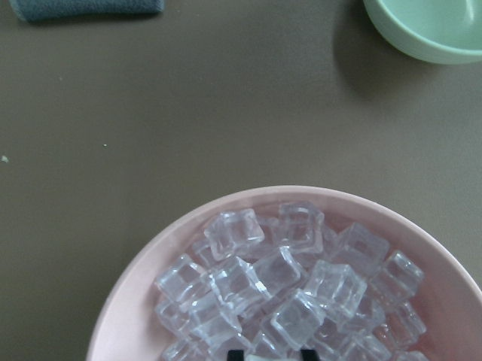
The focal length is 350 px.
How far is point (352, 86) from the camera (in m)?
0.272
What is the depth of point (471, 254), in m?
0.254
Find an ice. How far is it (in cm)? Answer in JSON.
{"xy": [233, 231], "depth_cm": 19.3}
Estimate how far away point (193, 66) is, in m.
0.281
